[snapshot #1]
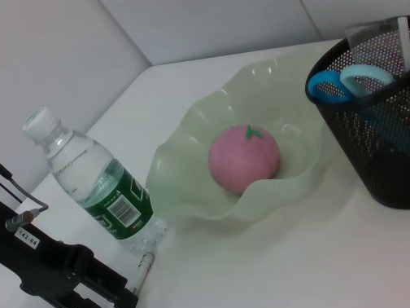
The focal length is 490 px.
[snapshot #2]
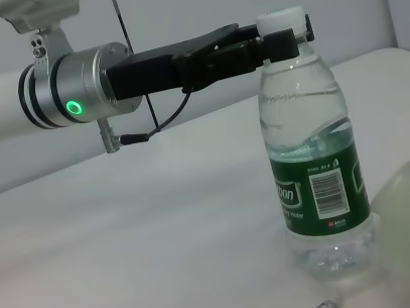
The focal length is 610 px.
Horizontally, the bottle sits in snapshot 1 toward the left.
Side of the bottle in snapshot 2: right.
